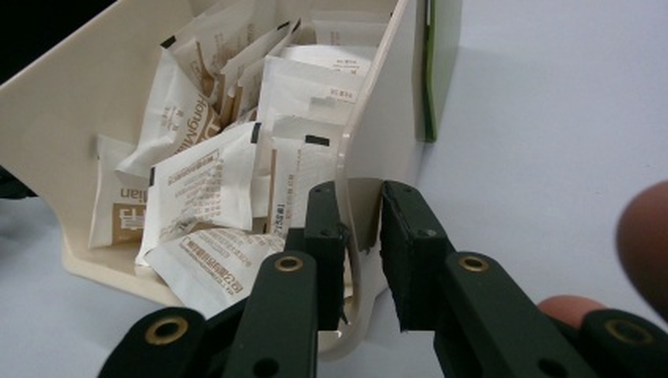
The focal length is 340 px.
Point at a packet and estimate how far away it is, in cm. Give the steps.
Location: (207, 263)
Edge pixels: (171, 289), (265, 234)
Span in the image = √((265 − 171)² + (289 − 234)²) = 109 px
Actual span ≈ 3.5 cm
Depth = focal length × actual span ÷ span in the image = 340 × 3.5 ÷ 109 = 10.9 cm
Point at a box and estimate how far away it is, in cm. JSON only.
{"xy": [73, 98], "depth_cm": 13.8}
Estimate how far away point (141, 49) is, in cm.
16.1
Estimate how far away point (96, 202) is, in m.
0.147
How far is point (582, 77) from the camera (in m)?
0.225
